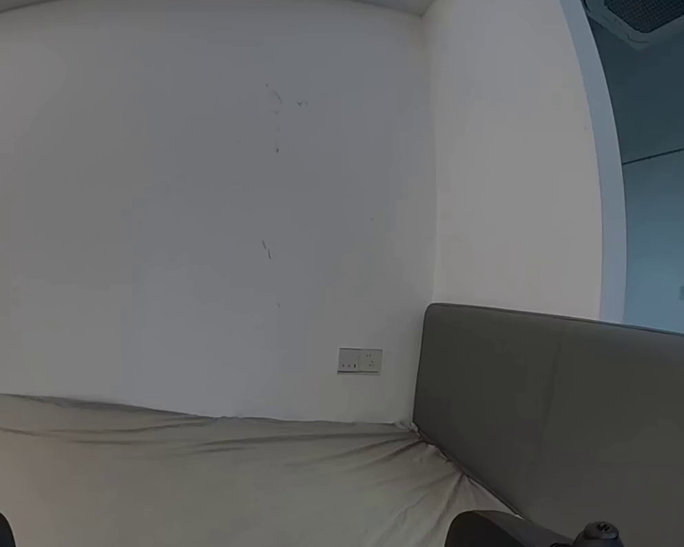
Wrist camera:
depth check: the spot at pixel x=485, y=28 beyond the spot at pixel x=548, y=115? (yes/no)
yes
If you measured straight from the spot at pixel x=548, y=115 to the spot at pixel x=320, y=308 with a ruler, what would you get? I need it in feet.
3.3
What's the camera's distance to the spot at pixel x=320, y=308? I need it in feet.
4.8
Camera distance of the spot at pixel x=120, y=311? I need it in feet.
4.1
